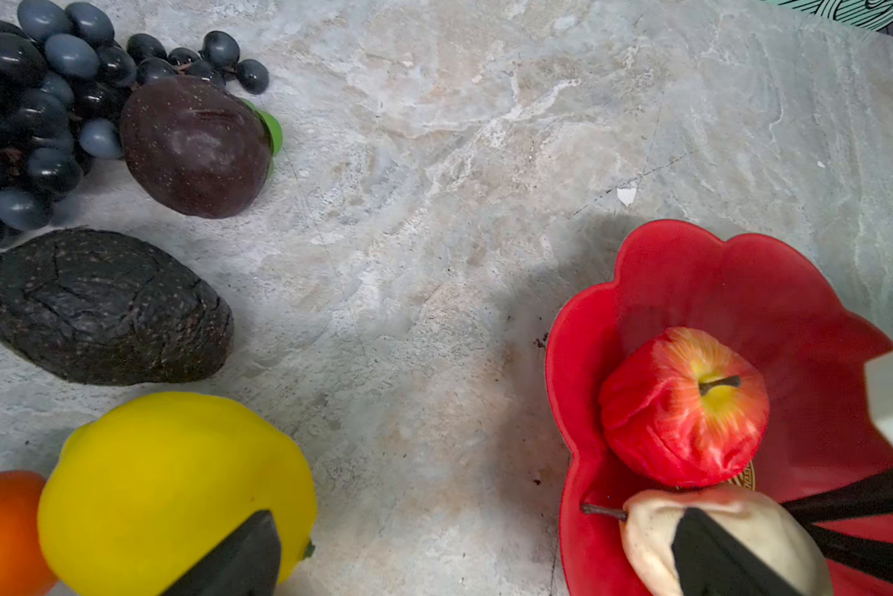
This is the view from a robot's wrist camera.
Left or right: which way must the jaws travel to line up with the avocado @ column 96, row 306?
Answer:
Left
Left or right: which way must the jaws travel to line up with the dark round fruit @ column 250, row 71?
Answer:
Left
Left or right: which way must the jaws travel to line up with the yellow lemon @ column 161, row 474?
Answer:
Left
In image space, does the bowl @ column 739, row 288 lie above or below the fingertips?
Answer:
Above
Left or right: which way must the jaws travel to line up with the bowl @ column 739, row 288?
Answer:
Right
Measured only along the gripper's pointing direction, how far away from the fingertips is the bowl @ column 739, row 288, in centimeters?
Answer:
17.2 cm
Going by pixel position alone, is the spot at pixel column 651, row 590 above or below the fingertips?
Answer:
Below
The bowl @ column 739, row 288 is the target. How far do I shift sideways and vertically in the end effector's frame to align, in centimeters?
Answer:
17.1 cm to the right / 2.9 cm down
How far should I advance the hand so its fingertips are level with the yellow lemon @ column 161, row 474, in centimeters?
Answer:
3.1 cm
